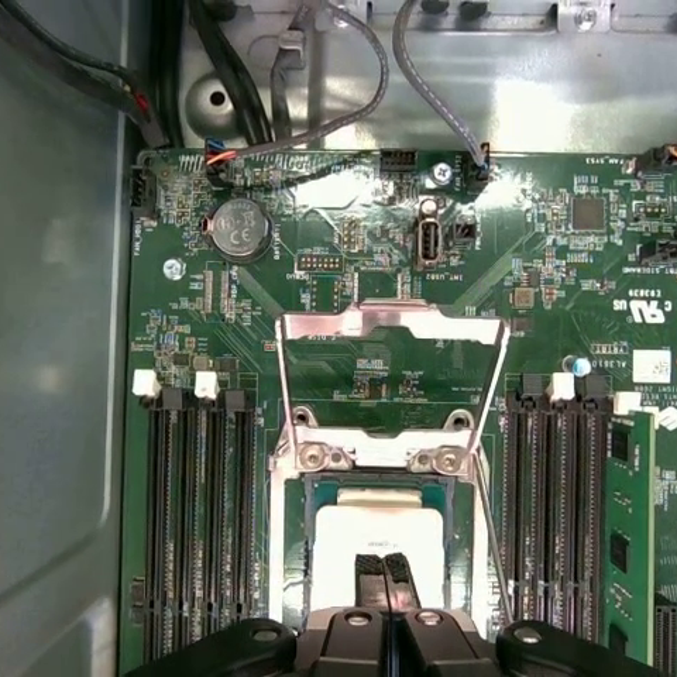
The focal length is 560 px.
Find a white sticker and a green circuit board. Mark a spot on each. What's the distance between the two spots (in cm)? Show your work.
White sticker: pixel (650, 366), depth ≈ 19.3 cm
Green circuit board: pixel (611, 264), depth ≈ 19.5 cm
Difference across the image ≈ 3.8 cm
Depth difference = 19.5 - 19.3 = 0.2 cm
Straight-line distance = √(difference across the image² + depth difference²) = √(3.8² + 0.2²) = 3.8 cm
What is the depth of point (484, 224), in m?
0.197
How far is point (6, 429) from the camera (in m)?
0.135
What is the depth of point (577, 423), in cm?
18.9
